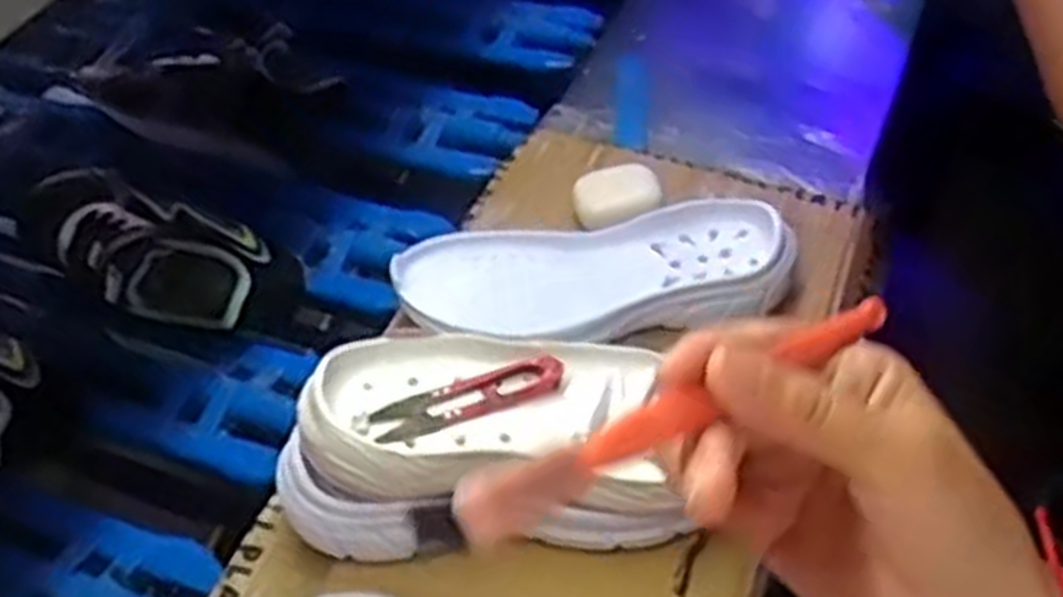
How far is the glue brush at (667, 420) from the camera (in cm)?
27.6
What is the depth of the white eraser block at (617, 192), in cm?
74.8
